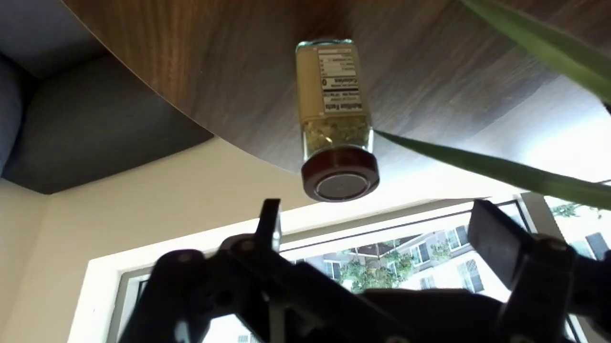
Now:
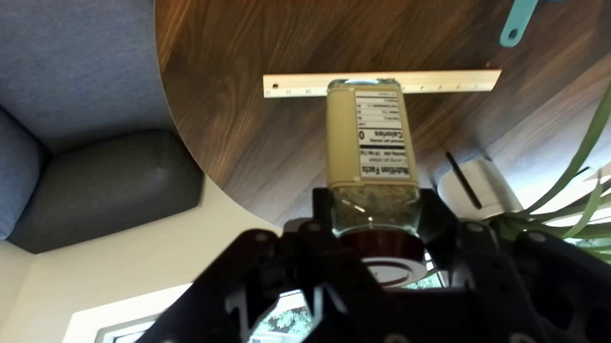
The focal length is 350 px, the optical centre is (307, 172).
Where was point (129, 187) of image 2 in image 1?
[126, 118]
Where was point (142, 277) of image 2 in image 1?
[156, 223]
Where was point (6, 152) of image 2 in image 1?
out of view
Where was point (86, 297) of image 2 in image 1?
[101, 244]
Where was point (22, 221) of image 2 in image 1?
[17, 161]
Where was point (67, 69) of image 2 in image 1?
out of view
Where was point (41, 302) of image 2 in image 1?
[58, 247]
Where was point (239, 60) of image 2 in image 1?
out of view
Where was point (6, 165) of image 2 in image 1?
out of view
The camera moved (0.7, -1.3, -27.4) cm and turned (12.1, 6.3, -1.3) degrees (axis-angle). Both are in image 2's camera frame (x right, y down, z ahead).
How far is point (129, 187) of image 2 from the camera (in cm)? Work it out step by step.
Same point in image 1: (126, 118)
Lens distortion: small
Corrected for the turn = (126, 118) rotated by (-12.1, -6.3, 1.3) degrees = (77, 187)
Disparity in x = 77 - 129 = -52 px
Pixels from centre = 77 - 307 = -230 px
Depth = (focal length × move right - pixels from centre × move ahead) / disparity = (350 × 0.7 - (-230) × (-27.4)) / (-52) = (245 - 6302) / (-52) = -6057 / (-52) = 116.5 cm
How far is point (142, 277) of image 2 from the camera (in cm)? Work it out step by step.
Same point in image 1: (156, 223)
Lens distortion: small
Corrected for the turn = (156, 223) rotated by (-12.1, -6.3, 1.3) degrees = (95, 303)
Disparity in x = 95 - 142 = -47 px
Pixels from centre = 95 - 307 = -212 px
Depth = (focal length × move right - pixels from centre × move ahead) / disparity = (350 × 0.7 - (-212) × (-27.4)) / (-47) = (245 - 5808.8) / (-47) = -5563.8 / (-47) = 118.4 cm
